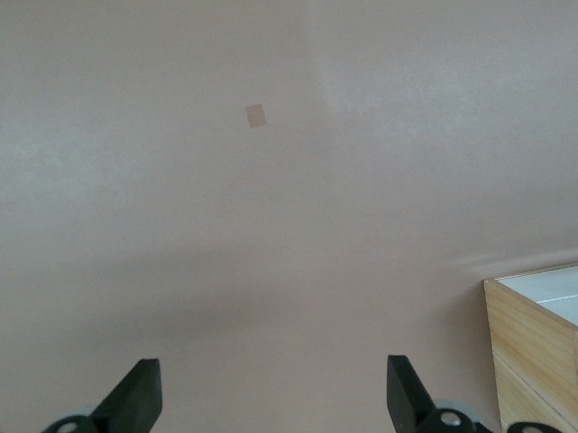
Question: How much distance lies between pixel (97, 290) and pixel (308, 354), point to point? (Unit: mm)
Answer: About 338mm

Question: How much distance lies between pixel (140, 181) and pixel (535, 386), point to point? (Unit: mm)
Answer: About 592mm

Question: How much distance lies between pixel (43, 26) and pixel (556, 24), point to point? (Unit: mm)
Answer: About 717mm

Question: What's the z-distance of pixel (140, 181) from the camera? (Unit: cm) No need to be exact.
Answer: About 57cm

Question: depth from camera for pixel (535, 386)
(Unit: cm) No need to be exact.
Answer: About 45cm

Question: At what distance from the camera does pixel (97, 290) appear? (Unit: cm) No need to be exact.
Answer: About 59cm

